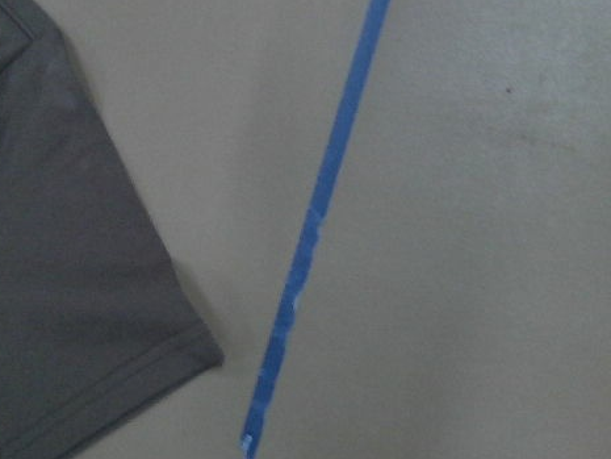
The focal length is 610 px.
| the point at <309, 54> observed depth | 32.5 cm |
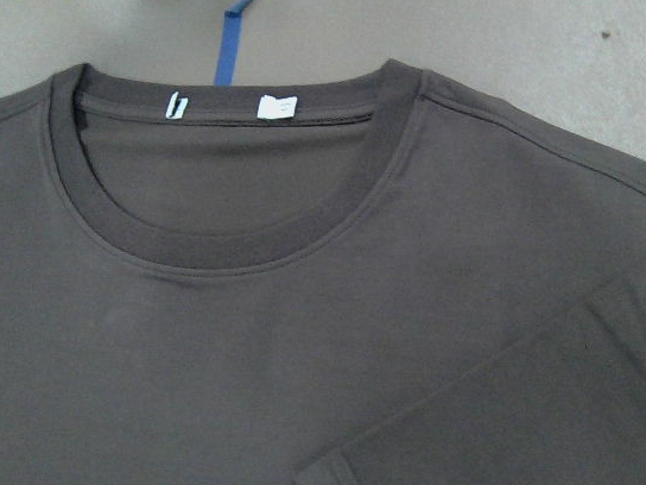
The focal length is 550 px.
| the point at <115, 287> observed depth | 26.7 cm |
